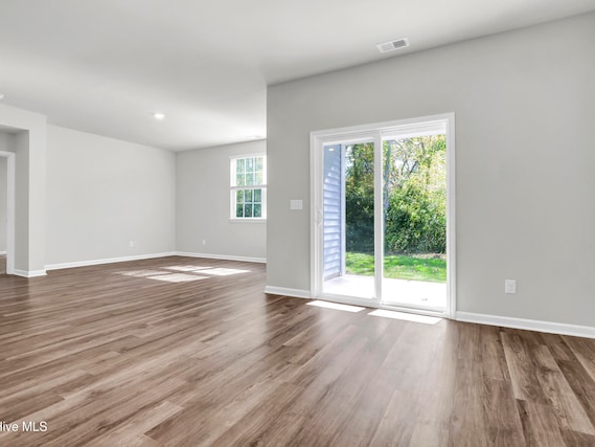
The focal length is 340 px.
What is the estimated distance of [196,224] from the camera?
28.4 ft

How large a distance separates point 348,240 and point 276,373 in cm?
221

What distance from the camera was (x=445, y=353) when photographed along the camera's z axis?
8.36ft

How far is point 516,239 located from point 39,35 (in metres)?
4.81

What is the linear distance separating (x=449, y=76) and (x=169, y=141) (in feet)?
20.4

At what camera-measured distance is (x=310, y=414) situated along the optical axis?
1.72 meters

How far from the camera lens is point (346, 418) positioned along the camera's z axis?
1.69 m

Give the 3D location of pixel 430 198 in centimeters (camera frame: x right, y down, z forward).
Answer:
(143, -27, 376)

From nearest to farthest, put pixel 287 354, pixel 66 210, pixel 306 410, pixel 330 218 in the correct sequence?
1. pixel 306 410
2. pixel 287 354
3. pixel 330 218
4. pixel 66 210

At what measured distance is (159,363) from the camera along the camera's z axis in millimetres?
2287

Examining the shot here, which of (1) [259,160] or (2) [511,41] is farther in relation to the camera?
(1) [259,160]

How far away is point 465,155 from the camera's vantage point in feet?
11.0

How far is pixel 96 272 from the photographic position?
6.13 m

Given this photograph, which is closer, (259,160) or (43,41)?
(43,41)

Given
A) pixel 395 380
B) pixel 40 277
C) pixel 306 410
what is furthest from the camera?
pixel 40 277

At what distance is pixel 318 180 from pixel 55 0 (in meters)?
2.92

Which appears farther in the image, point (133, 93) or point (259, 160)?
point (259, 160)

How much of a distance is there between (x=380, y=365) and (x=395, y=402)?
0.46 meters

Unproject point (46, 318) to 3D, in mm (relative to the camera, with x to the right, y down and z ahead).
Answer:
(-2461, 932, 3292)

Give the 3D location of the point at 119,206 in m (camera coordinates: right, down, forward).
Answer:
(-4.03, -0.38, 7.66)

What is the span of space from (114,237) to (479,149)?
286 inches

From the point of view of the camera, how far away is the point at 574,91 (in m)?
2.98

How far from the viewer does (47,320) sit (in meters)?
3.22
